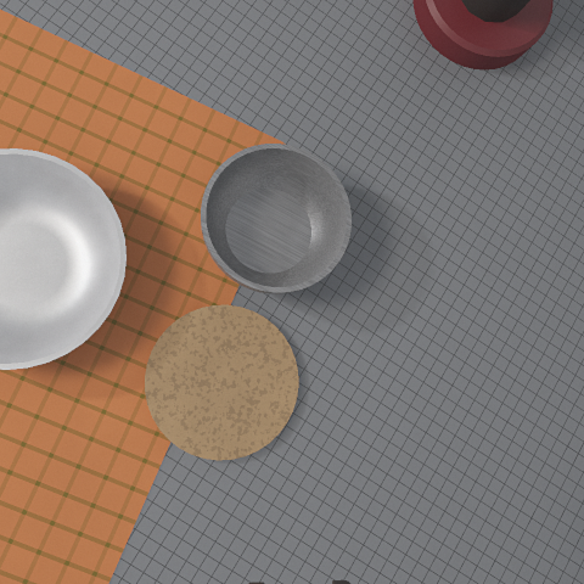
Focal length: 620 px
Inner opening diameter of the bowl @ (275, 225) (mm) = 78
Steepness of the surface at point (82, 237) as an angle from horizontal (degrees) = 28
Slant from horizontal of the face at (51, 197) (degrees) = 38
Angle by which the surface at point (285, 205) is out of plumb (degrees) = 90
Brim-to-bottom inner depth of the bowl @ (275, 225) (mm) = 33
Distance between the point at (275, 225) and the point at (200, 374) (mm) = 99
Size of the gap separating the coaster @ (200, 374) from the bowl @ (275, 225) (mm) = 15
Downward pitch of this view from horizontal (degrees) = 77
